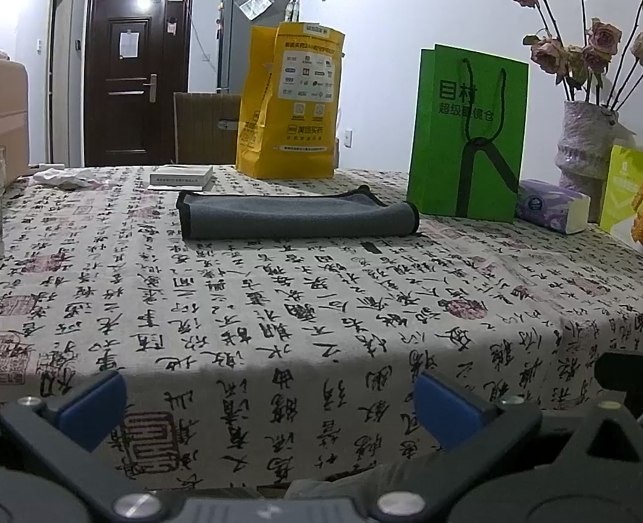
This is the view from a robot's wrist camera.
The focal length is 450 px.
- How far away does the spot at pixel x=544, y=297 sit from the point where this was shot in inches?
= 16.7
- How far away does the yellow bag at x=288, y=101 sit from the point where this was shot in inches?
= 31.7
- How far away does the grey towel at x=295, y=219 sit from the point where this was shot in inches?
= 20.1
